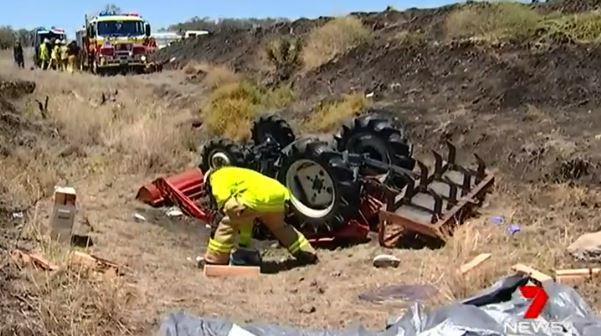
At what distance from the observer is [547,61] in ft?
50.8

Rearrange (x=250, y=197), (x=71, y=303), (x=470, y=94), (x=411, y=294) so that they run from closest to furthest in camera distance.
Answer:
1. (x=71, y=303)
2. (x=411, y=294)
3. (x=250, y=197)
4. (x=470, y=94)

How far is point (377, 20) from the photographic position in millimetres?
37062

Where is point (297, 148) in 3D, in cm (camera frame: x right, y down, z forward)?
(-3, -20, 912)

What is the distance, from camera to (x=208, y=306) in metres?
6.19

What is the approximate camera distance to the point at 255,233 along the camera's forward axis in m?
9.45

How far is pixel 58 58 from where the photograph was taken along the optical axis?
111 ft

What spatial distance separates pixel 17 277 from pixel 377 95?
1209 centimetres

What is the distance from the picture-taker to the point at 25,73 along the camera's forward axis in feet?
85.4

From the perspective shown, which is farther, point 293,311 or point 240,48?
point 240,48

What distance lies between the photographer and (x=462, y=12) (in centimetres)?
2881

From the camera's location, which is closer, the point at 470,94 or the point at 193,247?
the point at 193,247

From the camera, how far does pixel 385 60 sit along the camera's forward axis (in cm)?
1980

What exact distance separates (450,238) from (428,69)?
9.91 metres

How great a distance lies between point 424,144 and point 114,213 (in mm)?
4868

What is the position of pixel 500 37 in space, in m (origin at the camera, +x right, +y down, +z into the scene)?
(4.31, -2.81, 18.97)

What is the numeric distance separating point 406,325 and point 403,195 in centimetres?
361

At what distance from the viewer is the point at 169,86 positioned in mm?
26188

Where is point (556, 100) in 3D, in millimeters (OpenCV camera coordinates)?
(3972, -1047, 13664)

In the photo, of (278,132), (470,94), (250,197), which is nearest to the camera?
(250,197)

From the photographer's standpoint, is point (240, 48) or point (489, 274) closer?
point (489, 274)

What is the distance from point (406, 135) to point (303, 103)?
18.3ft

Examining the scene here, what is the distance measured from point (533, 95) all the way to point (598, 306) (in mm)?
8710
